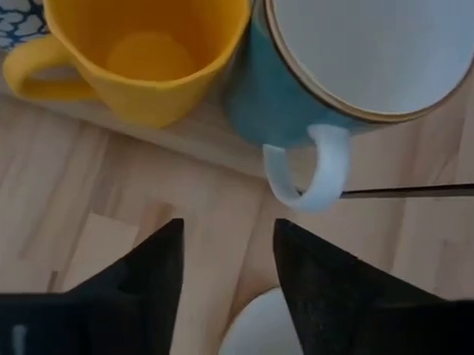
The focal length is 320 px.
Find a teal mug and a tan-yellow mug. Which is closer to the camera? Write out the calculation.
Teal mug: pixel (349, 65), depth ≈ 12.4 cm
Tan-yellow mug: pixel (147, 48), depth ≈ 21.6 cm
Depths: 12.4 < 21.6
Closer to the camera: teal mug
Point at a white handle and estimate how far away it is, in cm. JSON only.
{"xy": [329, 136], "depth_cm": 13.6}
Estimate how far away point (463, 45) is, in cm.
13.2
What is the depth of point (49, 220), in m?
0.254
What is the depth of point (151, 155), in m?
0.271
